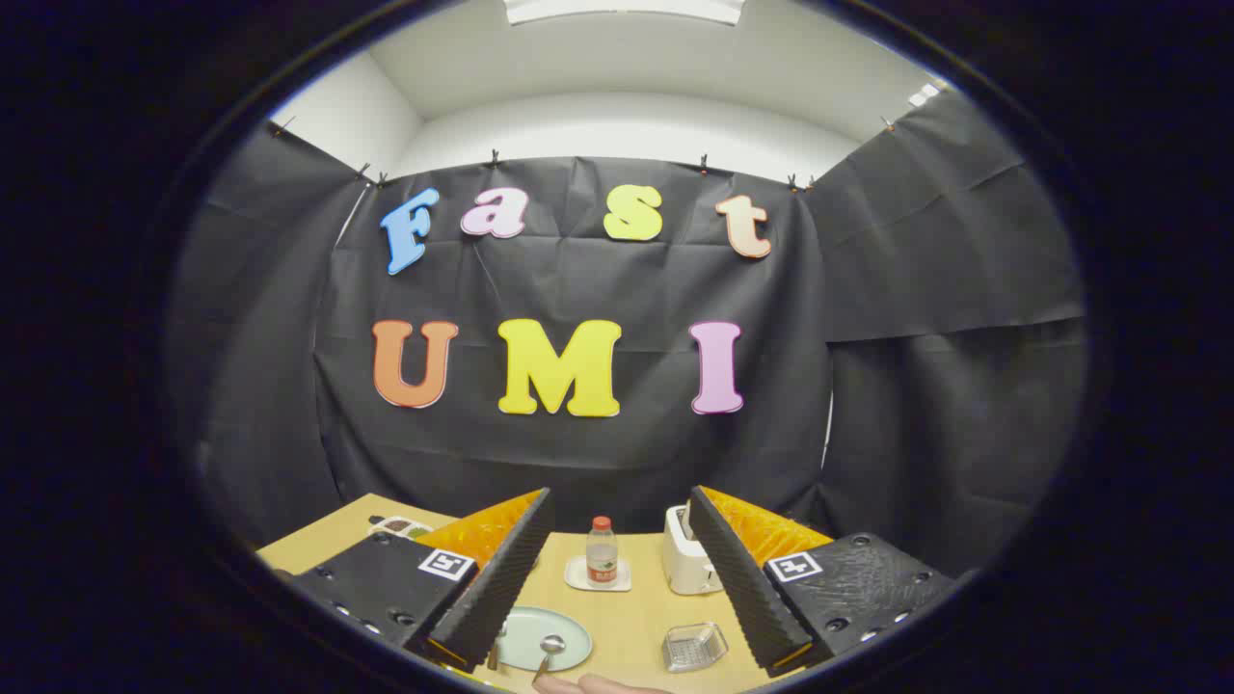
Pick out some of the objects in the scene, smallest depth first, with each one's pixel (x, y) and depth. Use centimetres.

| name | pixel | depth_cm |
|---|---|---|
| white toaster | [688, 570] | 39.3 |
| plastic bottle | [602, 550] | 42.9 |
| white tray | [576, 570] | 51.3 |
| orange letter | [390, 335] | 78.1 |
| blue letter | [411, 219] | 81.5 |
| pink letter | [500, 211] | 84.1 |
| yellow letter | [586, 360] | 84.1 |
| pink letter | [717, 394] | 85.3 |
| yellow letter | [632, 216] | 88.3 |
| orange letter | [740, 215] | 90.2 |

